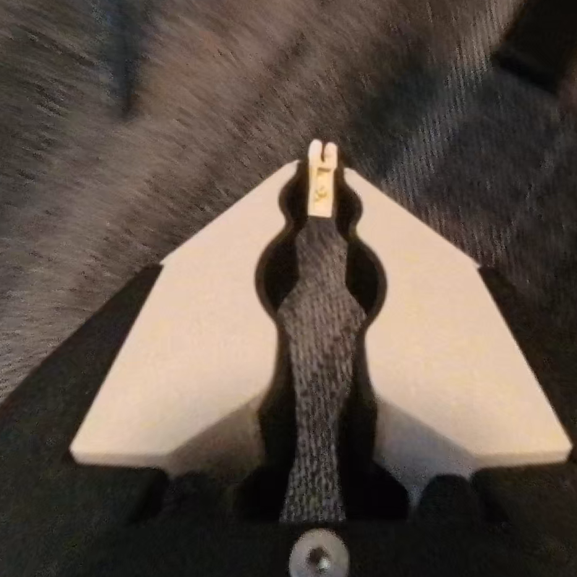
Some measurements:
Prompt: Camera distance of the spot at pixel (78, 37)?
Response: 52 cm

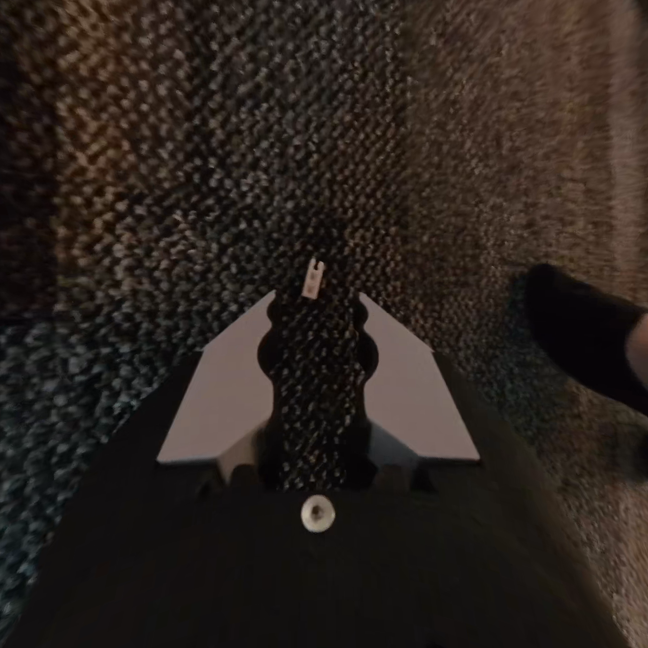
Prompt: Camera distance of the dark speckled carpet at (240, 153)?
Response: 15 cm

